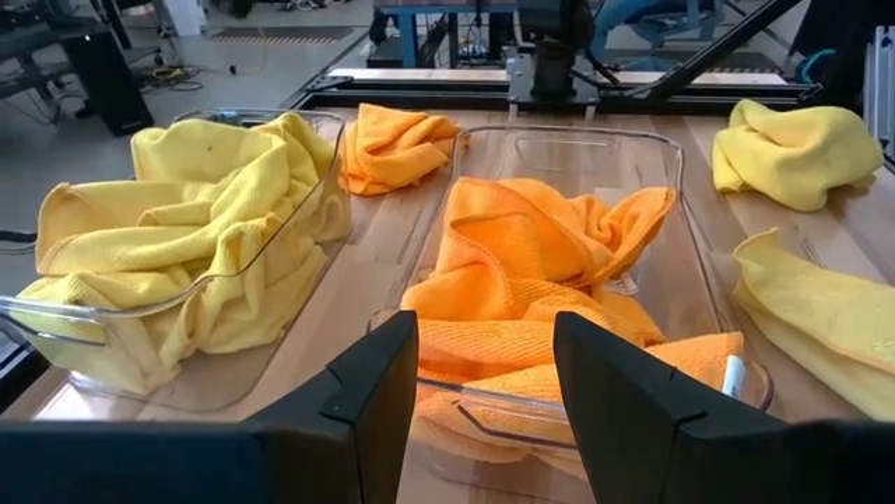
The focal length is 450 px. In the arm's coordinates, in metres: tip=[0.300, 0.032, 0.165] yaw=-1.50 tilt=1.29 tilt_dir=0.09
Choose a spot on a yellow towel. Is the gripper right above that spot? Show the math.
Yellow towel: pixel (821, 312)
Where the gripper would land: below the picture
Offset right in the picture ≈ 0.232 m
Offset up in the picture ≈ 0.145 m
Picture right, in the arm's axes = (cos(yaw), sin(yaw)) = (cos(-1.50), sin(-1.50)) = (0.071, -0.997)
Picture up, in the arm's axes = (-sin(yaw), cos(yaw)) = (0.997, 0.071)
Move = offset right × picture right + offset up × picture up = 0.232 × (0.071, -0.997) + 0.145 × (0.997, 0.071) = (0.161, -0.221) m
Goal = tip + move = (0.300, 0.032) + (0.161, -0.221) = (0.461, -0.189) m
Length of the move = √(0.161² + (-0.221)²) = 0.273 m
Lined up (within 0.02 m)? 0.273 ≥ 0.02, so no
